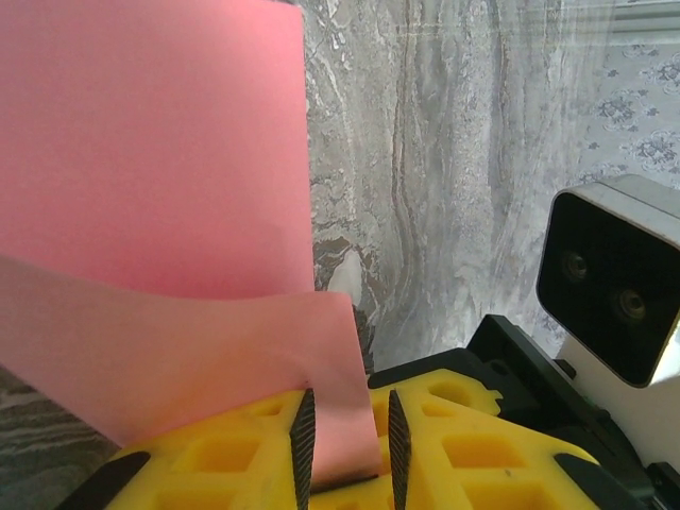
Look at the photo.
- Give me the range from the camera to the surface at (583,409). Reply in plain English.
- Judging by eye, the surface at (583,409) is 0.123 m from the camera.
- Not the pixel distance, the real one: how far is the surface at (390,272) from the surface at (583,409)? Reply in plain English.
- The straight-line distance between the surface at (390,272) and the surface at (583,409) is 0.073 m.
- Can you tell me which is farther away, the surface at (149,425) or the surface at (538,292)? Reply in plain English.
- Comparing the surface at (538,292) and the surface at (149,425), the more distant object is the surface at (538,292).
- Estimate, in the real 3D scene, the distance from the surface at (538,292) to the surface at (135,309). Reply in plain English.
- The estimated distance from the surface at (135,309) to the surface at (538,292) is 0.116 m.
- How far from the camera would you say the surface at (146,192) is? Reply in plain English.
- From the lens, the surface at (146,192) is about 0.065 m away.
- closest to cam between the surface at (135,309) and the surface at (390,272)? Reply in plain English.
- For the surface at (135,309) versus the surface at (390,272), closer to the camera is the surface at (135,309).
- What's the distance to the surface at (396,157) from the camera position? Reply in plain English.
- The camera is separated from the surface at (396,157) by 0.135 m.
